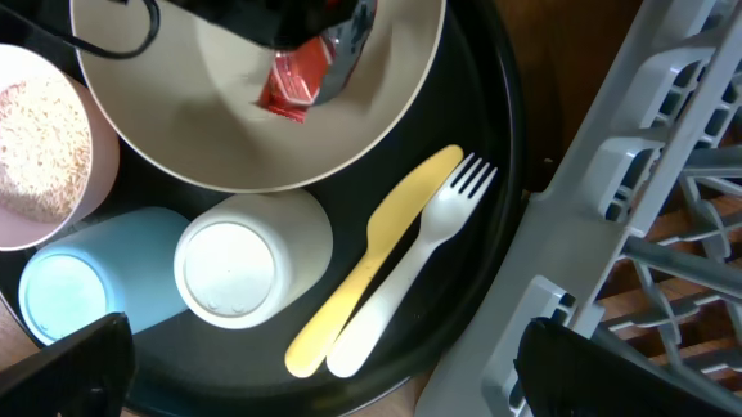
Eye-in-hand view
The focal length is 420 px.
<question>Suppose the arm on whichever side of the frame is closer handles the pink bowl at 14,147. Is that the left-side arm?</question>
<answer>yes</answer>
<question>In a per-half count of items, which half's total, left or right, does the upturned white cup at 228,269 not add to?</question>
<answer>right</answer>
